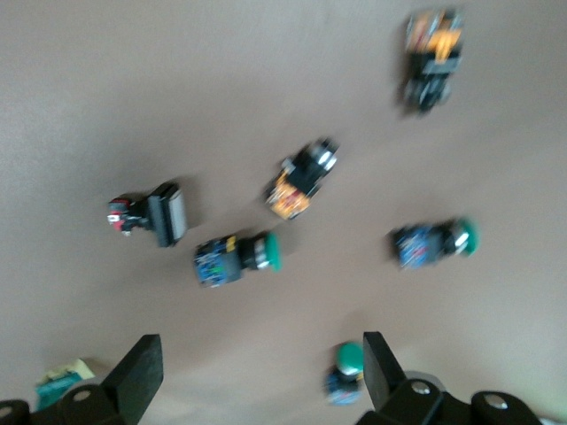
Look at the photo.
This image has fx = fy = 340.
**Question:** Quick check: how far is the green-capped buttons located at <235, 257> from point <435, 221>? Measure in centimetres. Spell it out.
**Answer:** Twenty-one centimetres

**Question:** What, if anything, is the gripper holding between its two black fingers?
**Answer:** The gripper is not holding anything between its fingers.

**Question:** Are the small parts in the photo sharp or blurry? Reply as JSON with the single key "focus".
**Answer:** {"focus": "blurry"}

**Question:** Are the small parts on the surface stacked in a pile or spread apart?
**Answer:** Spread apart

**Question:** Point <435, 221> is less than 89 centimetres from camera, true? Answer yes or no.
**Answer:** Yes

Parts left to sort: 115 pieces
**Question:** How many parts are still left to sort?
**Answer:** 115 pieces

